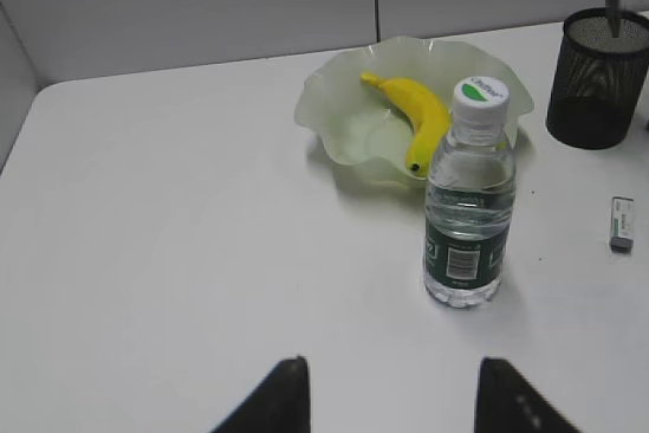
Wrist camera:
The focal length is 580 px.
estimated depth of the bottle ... 34.8 cm
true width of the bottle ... 5.5 cm
